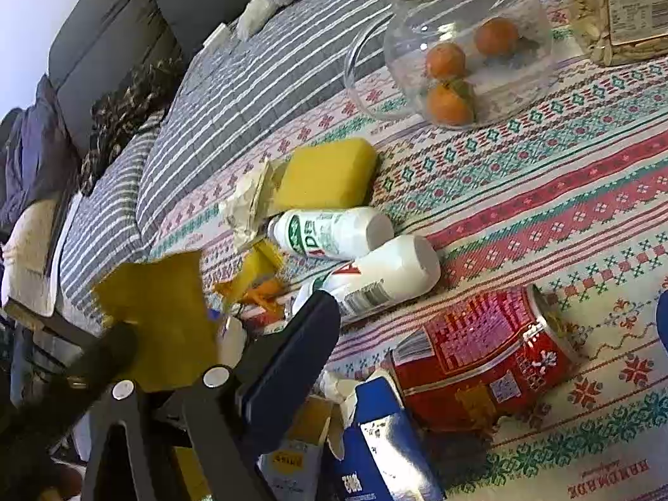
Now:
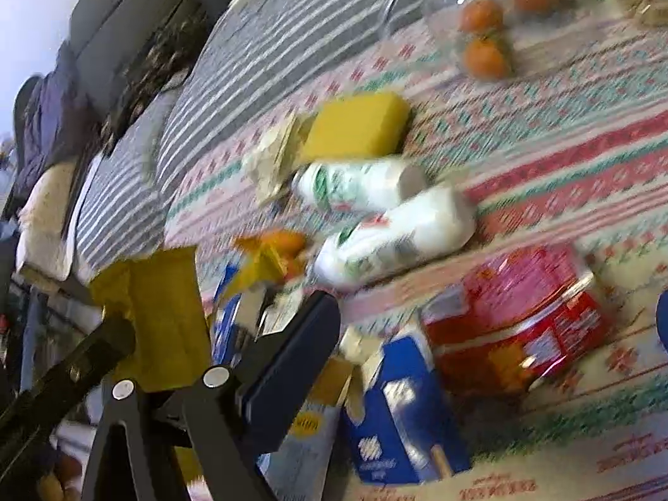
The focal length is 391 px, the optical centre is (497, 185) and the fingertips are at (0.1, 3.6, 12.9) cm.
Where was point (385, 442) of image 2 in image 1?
[364, 479]
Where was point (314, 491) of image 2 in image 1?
out of view
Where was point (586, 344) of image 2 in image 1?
[546, 382]
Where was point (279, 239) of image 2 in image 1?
[257, 283]
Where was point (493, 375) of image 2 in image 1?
[461, 413]
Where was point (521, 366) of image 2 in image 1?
[487, 404]
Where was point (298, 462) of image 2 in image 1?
[286, 496]
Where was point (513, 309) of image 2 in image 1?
[477, 351]
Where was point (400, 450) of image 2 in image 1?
[380, 484]
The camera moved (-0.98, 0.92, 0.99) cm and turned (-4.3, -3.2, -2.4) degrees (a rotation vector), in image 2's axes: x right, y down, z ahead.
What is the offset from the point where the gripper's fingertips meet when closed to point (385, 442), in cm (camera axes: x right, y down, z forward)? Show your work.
In image 1: (364, 479)
Lens distortion: too large to triangulate
Estimated depth ≈ 14.6 cm
Right of the camera ≈ -5.1 cm
Down from the camera ≈ 11.8 cm
Offset = (right, down, depth) - fingertips = (-5.1, 11.8, 14.6) - (0.1, 3.6, 12.9) = (-5.2, 8.2, 1.7) cm
Between the fingers? no
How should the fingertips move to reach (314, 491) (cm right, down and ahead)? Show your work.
In image 1: out of view, so can't triangulate
Estimated depth ≈ 15.3 cm
Right of the camera ≈ -10.5 cm
Down from the camera ≈ 17.5 cm
Offset = (right, down, depth) - fingertips = (-10.5, 17.5, 15.3) - (0.1, 3.6, 12.9) = (-10.6, 13.9, 2.4) cm
Between the fingers? no
